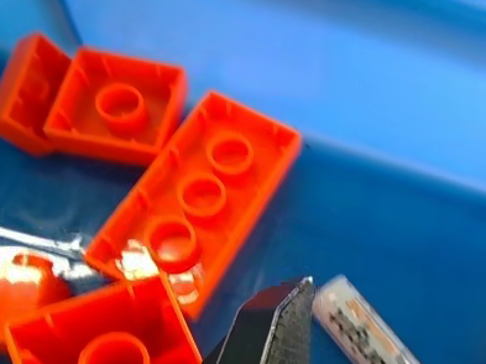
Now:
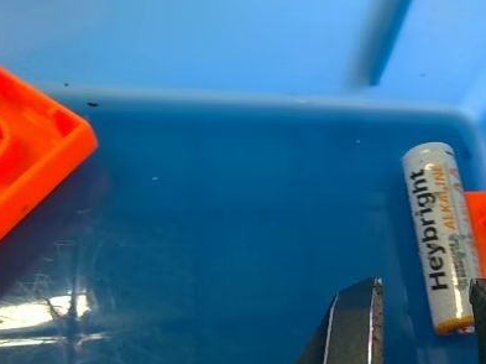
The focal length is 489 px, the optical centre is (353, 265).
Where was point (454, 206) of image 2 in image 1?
out of view
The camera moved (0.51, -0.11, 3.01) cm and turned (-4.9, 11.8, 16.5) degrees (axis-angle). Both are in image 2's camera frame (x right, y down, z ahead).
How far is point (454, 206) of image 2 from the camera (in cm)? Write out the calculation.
Match in image 1: out of view, so can't triangulate
Depth ≈ 12.9 cm
